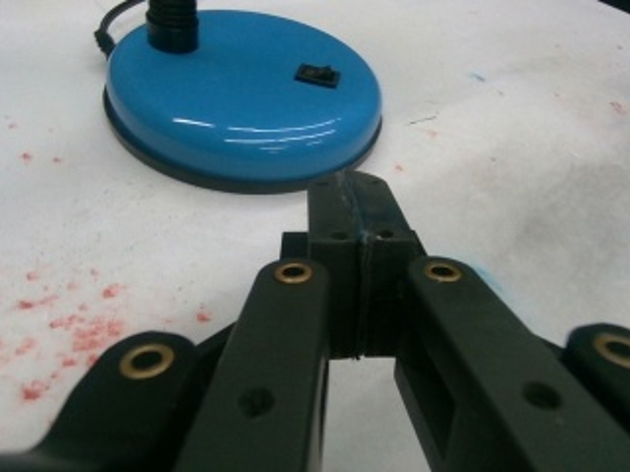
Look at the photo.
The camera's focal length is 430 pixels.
Query: depth from camera for the point at (542, 83)
Result: 313 mm.
Query: Can you estimate how far the point at (416, 87) is from the small black switch at (317, 73)?
Result: 92 mm.
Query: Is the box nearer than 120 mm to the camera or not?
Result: Not in the image.
